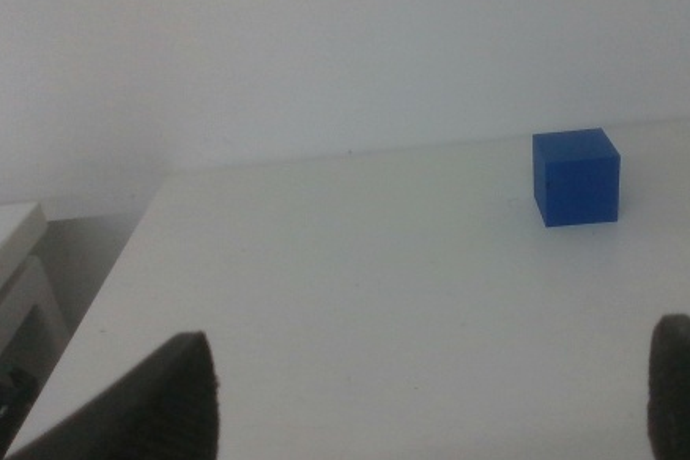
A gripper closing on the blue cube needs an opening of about 5.7 centimetres.
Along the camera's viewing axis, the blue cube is 48.1 centimetres out.
